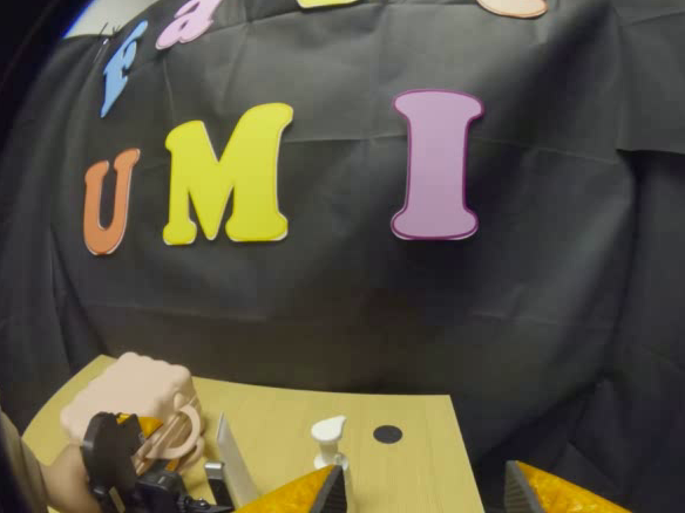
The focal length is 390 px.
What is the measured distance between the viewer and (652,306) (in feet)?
2.039

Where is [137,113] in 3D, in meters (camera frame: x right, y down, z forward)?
(-0.534, -0.440, 0.820)

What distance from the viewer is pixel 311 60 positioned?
73.2cm

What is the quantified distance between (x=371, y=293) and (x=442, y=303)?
0.145m

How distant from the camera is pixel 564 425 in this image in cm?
75.7

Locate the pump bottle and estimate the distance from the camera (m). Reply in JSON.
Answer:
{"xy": [326, 438], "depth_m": 0.382}

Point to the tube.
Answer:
(235, 473)

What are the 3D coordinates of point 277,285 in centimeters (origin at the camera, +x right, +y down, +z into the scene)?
(-13.1, 6.1, 77.3)

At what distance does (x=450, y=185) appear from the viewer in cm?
70.7

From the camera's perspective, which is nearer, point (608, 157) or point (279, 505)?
point (279, 505)

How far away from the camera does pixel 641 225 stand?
676mm

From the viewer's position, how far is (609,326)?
28.44 inches

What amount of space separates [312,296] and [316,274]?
5.1 centimetres

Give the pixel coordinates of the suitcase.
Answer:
(127,392)

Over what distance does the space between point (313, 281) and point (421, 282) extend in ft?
0.697

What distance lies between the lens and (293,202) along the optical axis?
0.752 metres

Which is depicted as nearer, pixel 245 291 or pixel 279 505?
pixel 279 505

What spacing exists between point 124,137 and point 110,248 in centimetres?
31.7

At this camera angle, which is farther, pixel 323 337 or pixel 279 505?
pixel 323 337

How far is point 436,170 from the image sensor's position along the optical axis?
0.705 metres
